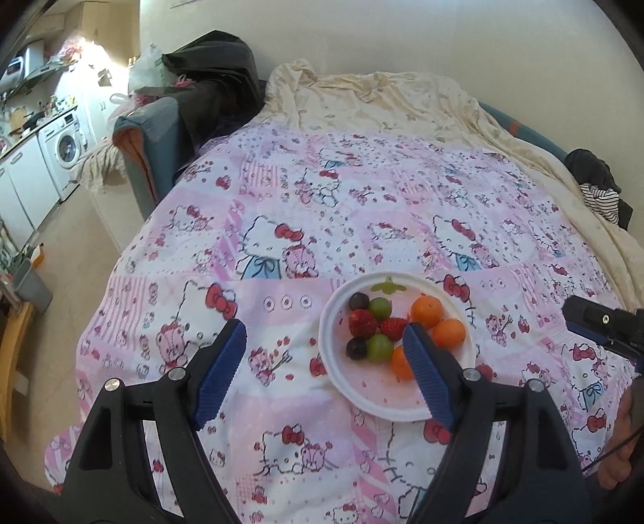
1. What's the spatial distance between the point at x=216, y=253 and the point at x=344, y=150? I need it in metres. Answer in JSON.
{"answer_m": 0.478}
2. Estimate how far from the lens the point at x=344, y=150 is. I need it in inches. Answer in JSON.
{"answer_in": 25.0}
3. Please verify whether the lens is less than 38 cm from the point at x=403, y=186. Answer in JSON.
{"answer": false}
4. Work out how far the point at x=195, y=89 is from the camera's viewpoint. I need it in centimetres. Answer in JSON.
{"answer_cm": 50.0}
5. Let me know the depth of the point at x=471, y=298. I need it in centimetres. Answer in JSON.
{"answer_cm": 31.5}
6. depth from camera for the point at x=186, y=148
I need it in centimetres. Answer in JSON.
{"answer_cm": 44.8}
